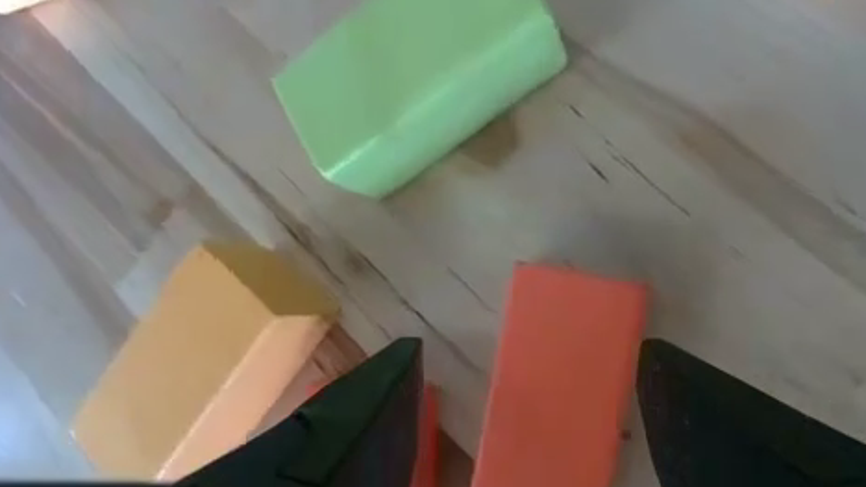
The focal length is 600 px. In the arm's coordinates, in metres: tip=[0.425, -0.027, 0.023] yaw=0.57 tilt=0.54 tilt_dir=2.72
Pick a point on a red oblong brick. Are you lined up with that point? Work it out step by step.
Red oblong brick: pixel (559, 399)
Where the gripper would land: (561, 363)
Gap right in the picture ≈ 0.000 m
Gap up in the picture ≈ -0.007 m
Picture right, in the arm's axes = (cos(yaw), sin(yaw)) = (cos(0.57), sin(0.57)) = (0.842, 0.540)
Picture up, in the arm's axes = (-sin(yaw), cos(yaw)) = (-0.540, 0.842)
Move = gap right × picture right + gap up × picture up = 0.000 × (0.842, 0.540) + (-0.007) × (-0.540, 0.842) = (0.004, -0.006) m
New position = tip + move = (0.425, -0.027) + (0.004, -0.006) = (0.429, -0.033) m
Length of the move = √(0.004² + (-0.006)²) = 0.007 m
Lined up (within 0.02 m)? 0.007 < 0.02, so yes
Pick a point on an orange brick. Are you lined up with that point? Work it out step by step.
Orange brick: pixel (206, 362)
Where the gripper would land: (561, 363)
Gap right in the picture ≈ -0.080 m
Gap up in the picture ≈ 0.000 m
Picture right, in the arm's axes = (cos(yaw), sin(yaw)) = (cos(0.57), sin(0.57)) = (0.842, 0.540)
Picture up, in the arm's axes = (-sin(yaw), cos(yaw)) = (-0.540, 0.842)
Move = gap right × picture right + gap up × picture up = -0.080 × (0.842, 0.540) + 0.000 × (-0.540, 0.842) = (-0.067, -0.043) m
New position = tip + move = (0.425, -0.027) + (-0.067, -0.043) = (0.358, -0.070) m
Length of the move = √((-0.067)² + (-0.043)²) = 0.080 m
Lined up (within 0.02 m)? 0.080 ≥ 0.02, so no
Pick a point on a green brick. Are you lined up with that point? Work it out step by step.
Green brick: pixel (420, 65)
Where the gripper would land: (561, 363)
Gap right in the picture ≈ -0.025 m
Gap up in the picture ≈ 0.063 m
Picture right, in the arm's axes = (cos(yaw), sin(yaw)) = (cos(0.57), sin(0.57)) = (0.842, 0.540)
Picture up, in the arm's axes = (-sin(yaw), cos(yaw)) = (-0.540, 0.842)
Move = gap right × picture right + gap up × picture up = -0.025 × (0.842, 0.540) + 0.063 × (-0.540, 0.842) = (-0.055, 0.040) m
New position = tip + move = (0.425, -0.027) + (-0.055, 0.040) = (0.370, 0.013) m
Length of the move = √((-0.055)² + 0.040²) = 0.068 m
Lined up (within 0.02 m)? 0.068 ≥ 0.02, so no
